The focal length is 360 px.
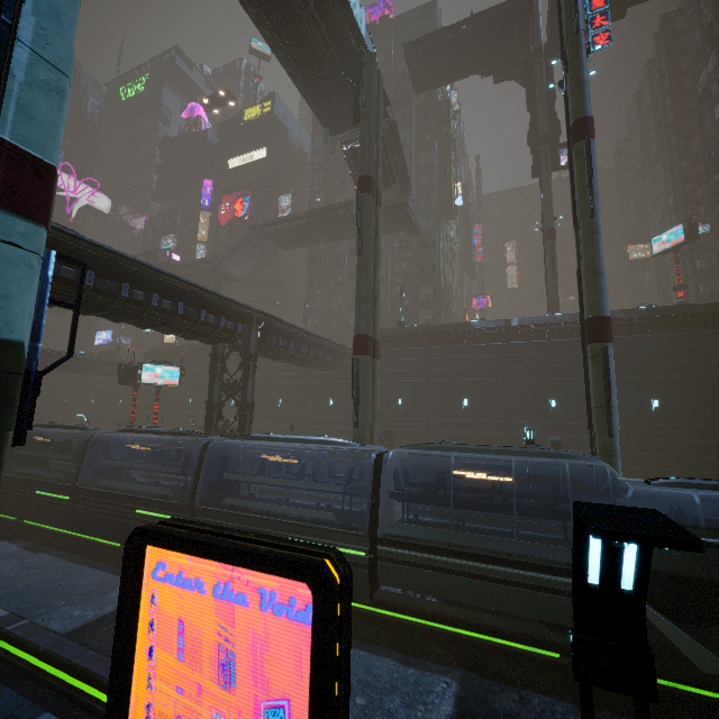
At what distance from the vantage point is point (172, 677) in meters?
9.77

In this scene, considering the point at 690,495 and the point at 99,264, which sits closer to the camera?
the point at 99,264

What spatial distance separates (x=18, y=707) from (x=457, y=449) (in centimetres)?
1223

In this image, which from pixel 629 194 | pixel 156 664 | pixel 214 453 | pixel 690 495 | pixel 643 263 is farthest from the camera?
pixel 629 194

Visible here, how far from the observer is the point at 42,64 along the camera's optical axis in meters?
6.15

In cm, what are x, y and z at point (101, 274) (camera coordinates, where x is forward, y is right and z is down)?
(1412, -1013, -333)

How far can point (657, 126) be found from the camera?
54.5 m

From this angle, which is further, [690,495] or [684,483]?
[690,495]

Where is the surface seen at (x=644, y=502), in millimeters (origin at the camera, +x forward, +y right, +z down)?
(23375, 18517, 9313)

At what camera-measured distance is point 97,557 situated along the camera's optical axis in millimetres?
17547

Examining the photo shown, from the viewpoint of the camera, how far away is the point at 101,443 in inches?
774

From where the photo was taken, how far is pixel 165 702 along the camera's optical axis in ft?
26.3

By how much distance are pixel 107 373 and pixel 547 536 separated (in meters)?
48.2

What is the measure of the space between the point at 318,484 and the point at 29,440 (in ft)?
69.2

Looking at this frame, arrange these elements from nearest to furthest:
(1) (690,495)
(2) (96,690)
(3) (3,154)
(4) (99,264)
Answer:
(3) (3,154)
(2) (96,690)
(4) (99,264)
(1) (690,495)

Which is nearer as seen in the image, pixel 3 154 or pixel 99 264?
pixel 3 154

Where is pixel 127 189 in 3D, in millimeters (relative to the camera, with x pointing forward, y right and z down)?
(78250, -50496, -37046)

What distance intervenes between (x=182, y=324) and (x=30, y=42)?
12.8 m

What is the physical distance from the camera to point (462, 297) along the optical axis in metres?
62.5

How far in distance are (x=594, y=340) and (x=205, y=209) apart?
62038mm

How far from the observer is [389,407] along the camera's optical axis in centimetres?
3123

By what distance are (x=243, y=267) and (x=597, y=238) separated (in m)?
39.9

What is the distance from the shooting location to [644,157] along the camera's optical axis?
5984cm
